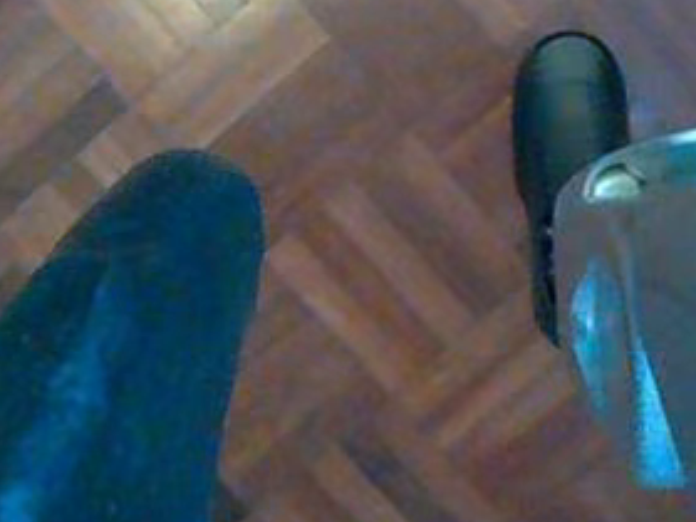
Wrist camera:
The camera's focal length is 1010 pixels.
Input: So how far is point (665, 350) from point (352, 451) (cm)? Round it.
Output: About 51 cm apart.
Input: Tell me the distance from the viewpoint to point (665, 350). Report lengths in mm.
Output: I'd estimate 198 mm.
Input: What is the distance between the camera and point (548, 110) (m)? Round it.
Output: Around 0.58 m.
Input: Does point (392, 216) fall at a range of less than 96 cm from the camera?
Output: Yes.
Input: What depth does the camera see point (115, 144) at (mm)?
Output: I'd estimate 668 mm.
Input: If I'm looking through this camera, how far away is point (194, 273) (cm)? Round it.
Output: The depth is 8 cm.
